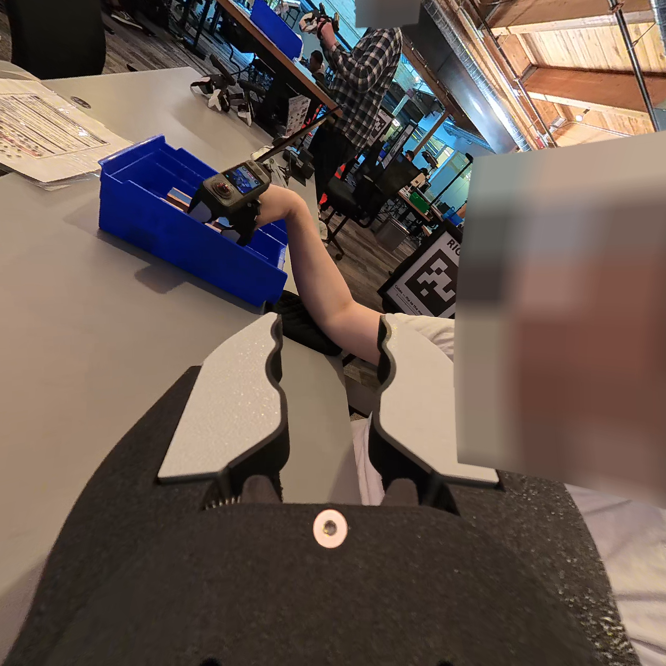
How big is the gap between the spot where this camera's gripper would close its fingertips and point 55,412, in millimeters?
291

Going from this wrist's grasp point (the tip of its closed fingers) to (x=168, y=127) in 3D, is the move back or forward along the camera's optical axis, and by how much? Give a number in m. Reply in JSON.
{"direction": "forward", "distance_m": 0.690}

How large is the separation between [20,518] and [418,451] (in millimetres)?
312

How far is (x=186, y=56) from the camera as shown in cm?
410.9

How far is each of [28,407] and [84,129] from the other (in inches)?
22.78

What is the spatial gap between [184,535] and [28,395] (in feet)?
1.07

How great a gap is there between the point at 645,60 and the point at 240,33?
460.7 cm

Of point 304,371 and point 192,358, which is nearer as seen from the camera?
point 192,358

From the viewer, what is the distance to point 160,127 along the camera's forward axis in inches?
31.74

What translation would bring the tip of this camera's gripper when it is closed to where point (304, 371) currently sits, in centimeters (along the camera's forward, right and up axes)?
(36.1, -5.1, -7.8)

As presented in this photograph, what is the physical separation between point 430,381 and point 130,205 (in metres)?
0.47

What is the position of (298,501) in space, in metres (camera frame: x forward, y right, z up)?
(0.352, -0.043, -0.212)

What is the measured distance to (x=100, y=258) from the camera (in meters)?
0.39

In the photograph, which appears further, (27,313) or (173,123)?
(173,123)

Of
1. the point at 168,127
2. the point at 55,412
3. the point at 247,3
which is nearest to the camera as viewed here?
the point at 55,412

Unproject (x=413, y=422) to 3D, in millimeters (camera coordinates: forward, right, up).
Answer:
(74, 21, -24)

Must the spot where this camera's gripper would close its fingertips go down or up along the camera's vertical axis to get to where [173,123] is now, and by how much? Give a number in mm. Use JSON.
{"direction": "up", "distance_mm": 653}

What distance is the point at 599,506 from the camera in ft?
0.87

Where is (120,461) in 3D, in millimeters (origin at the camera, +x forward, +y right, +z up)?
(63, -48, -29)

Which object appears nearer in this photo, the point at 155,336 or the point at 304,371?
the point at 155,336

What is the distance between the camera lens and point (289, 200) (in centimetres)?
47.7

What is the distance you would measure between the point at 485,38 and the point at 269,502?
6.81 m

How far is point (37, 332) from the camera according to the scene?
28.8cm

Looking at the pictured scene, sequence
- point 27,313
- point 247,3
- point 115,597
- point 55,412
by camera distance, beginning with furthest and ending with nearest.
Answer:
point 247,3 > point 27,313 > point 55,412 > point 115,597

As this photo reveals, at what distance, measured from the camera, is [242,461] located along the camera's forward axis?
6.4 cm

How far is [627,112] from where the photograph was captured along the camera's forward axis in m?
3.37

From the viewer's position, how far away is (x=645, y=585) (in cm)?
22.0
